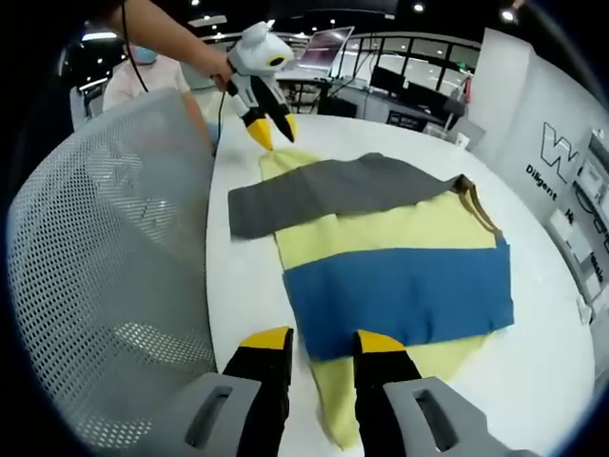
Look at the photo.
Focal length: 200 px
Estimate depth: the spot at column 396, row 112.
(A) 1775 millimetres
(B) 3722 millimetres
(A) 1775 millimetres
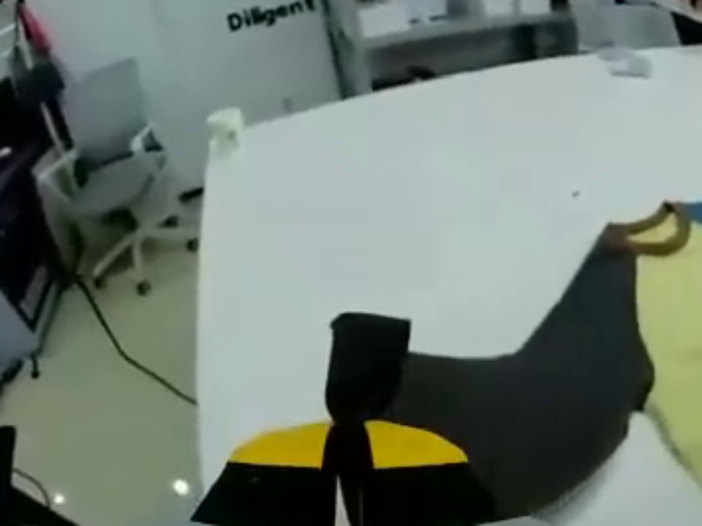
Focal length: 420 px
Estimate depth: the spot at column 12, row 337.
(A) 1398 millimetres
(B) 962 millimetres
(A) 1398 millimetres
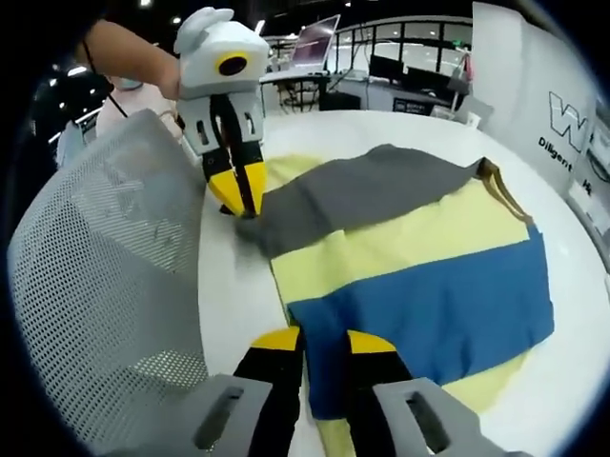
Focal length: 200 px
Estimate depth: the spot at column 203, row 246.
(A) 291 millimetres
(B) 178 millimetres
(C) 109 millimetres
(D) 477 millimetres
(B) 178 millimetres
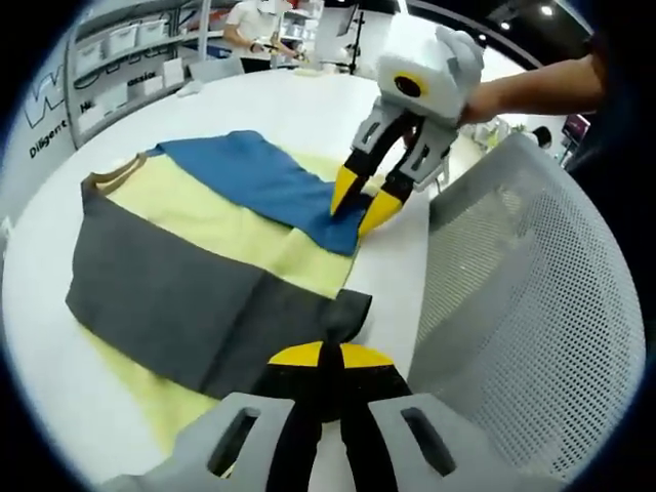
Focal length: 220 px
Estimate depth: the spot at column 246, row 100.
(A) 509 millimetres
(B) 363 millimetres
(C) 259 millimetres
(A) 509 millimetres
